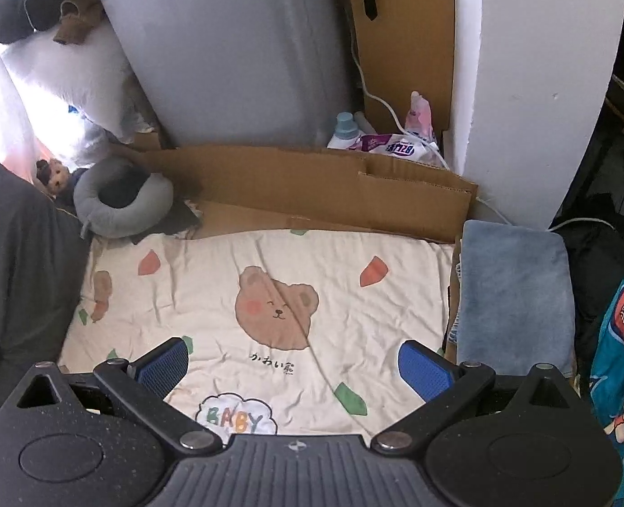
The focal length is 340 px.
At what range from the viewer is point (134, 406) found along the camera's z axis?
64 mm

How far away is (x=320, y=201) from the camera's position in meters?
0.777

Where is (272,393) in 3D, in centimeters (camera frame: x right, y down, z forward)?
(-7.7, 27.1, 60.9)

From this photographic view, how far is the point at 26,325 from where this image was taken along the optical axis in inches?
24.07

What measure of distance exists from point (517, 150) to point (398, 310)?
39.1 centimetres

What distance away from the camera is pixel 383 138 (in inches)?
25.56

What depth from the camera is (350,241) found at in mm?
773

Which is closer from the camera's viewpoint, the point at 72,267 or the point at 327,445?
the point at 327,445

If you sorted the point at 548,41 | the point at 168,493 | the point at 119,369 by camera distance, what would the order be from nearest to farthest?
the point at 168,493, the point at 119,369, the point at 548,41

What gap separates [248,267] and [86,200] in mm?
492

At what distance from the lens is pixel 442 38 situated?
0.596 m

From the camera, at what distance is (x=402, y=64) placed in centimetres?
69.8

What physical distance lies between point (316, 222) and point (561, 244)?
570mm

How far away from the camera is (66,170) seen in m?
0.744

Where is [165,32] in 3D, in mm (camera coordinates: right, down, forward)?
(-298, -463, 534)

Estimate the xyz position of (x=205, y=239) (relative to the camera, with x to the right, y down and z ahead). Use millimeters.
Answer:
(-281, -40, 852)

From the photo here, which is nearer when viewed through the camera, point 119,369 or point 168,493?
point 168,493

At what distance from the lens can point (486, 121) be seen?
1.539ft

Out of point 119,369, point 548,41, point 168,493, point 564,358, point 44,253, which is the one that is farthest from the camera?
point 44,253

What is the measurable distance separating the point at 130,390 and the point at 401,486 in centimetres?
6.7

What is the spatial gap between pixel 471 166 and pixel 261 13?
475 millimetres

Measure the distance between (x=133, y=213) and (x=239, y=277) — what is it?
33.6cm

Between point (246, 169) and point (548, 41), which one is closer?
point (548, 41)
